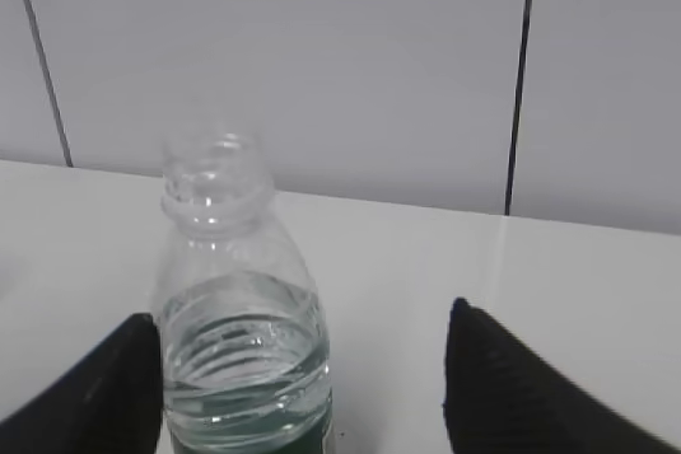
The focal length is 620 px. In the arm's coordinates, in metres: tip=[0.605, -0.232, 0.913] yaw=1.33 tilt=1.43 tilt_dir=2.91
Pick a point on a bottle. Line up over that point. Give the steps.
Bottle: at (236, 304)
Where the gripper would land: below the image
Error right in the image ≈ -0.022 m
Error up in the image ≈ 0.061 m
Image right, in the arm's axes = (cos(yaw), sin(yaw)) = (cos(1.33), sin(1.33)) = (0.238, 0.971)
Image up, in the arm's axes = (-sin(yaw), cos(yaw)) = (-0.971, 0.238)
Move = error right * image right + error up * image up = -0.022 * (0.238, 0.971) + 0.061 * (-0.971, 0.238) = (-0.064, -0.007) m
Goal = tip + move = (0.605, -0.232) + (-0.064, -0.007) = (0.541, -0.239) m
Distance to move = sqrt((-0.064)^2 + (-0.007)^2) = 0.064 m
Lined up before moving (within 0.02 m)? 0.064 >= 0.02, so no
